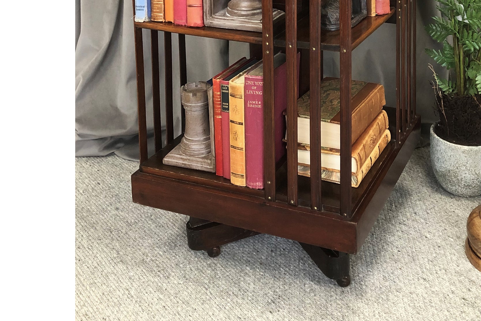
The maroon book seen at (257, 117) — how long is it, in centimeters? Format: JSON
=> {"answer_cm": 26}
